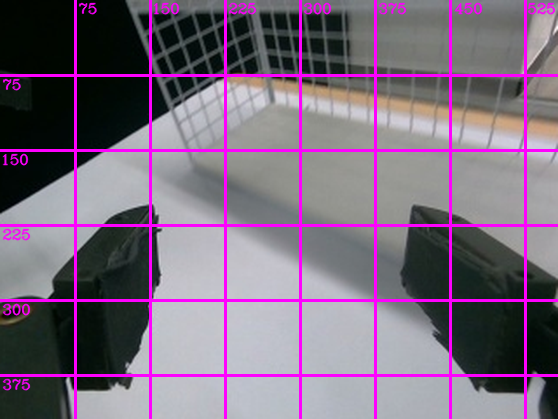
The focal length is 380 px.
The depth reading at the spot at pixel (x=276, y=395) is 24.4 centimeters.
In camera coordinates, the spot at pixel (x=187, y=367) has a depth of 26.8 centimeters.
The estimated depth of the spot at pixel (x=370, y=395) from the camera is 23.4 centimeters.
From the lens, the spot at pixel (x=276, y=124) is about 48.4 centimeters away.
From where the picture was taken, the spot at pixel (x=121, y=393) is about 26.2 centimeters away.
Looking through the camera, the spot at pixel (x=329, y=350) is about 25.9 centimeters away.
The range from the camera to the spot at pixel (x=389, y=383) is 23.8 centimeters.
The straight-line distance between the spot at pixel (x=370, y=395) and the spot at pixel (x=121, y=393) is 17.2 centimeters.
